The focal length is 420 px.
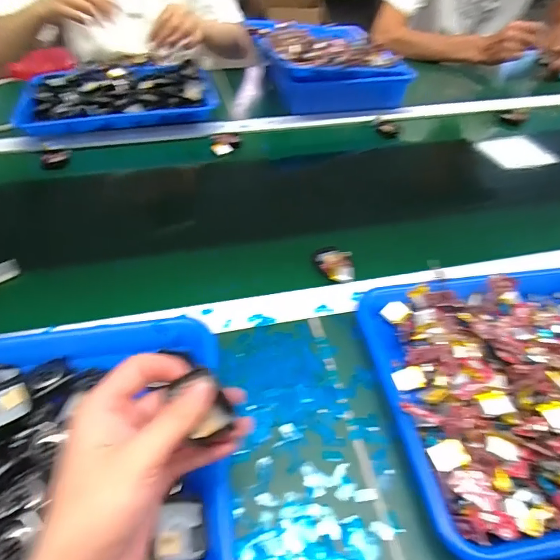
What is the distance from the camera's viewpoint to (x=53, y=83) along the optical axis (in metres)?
0.747

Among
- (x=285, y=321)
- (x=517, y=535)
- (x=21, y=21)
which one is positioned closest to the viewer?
(x=517, y=535)

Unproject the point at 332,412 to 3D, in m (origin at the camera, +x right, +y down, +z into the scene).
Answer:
(0.047, 0.117, 0.374)

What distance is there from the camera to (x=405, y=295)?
0.437 m

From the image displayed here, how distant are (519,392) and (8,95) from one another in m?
0.964

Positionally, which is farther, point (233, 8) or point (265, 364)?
point (233, 8)

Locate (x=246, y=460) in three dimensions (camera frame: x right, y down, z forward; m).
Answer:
(-0.027, 0.145, 0.340)

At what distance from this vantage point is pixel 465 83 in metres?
0.977

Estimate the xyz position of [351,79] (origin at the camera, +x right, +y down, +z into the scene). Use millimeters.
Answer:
(123, -343, 722)

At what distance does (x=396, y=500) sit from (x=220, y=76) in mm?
837

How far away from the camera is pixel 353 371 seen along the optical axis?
40.3 cm

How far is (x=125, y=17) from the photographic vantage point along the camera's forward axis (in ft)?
2.959

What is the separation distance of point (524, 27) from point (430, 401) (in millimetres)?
872

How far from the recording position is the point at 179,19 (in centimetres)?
72.2

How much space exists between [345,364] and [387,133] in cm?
50.9

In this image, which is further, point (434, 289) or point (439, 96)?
point (439, 96)

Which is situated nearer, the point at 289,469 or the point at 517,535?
the point at 517,535

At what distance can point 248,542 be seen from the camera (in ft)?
0.983

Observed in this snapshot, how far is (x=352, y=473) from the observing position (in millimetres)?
339

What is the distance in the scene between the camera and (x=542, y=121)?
52.12 inches

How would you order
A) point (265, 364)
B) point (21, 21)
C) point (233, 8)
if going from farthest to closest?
point (233, 8) → point (21, 21) → point (265, 364)

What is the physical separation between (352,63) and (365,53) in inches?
1.70

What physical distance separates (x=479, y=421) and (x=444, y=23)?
112.3 cm
